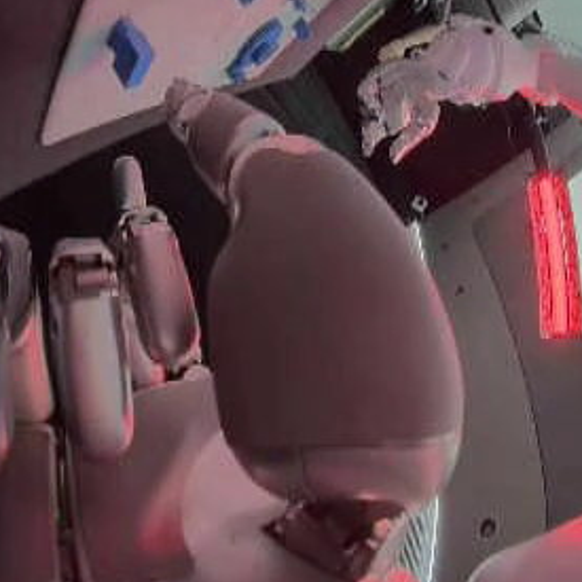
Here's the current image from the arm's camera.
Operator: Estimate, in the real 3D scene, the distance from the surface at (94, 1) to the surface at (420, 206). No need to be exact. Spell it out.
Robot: Three thousand two hundred ninety-one millimetres.
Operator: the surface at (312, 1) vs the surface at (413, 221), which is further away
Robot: The surface at (413, 221).
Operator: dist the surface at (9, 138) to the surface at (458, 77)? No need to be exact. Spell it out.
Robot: Five hundred four millimetres.
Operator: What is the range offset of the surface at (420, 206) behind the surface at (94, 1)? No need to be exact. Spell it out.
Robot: Two thousand eight hundred seventy-nine millimetres.
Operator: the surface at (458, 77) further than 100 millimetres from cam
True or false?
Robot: True.
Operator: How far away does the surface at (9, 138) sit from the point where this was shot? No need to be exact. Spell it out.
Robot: Ninety-nine millimetres.
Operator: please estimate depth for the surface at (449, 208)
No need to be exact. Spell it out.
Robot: Two thousand seven hundred eleven millimetres.
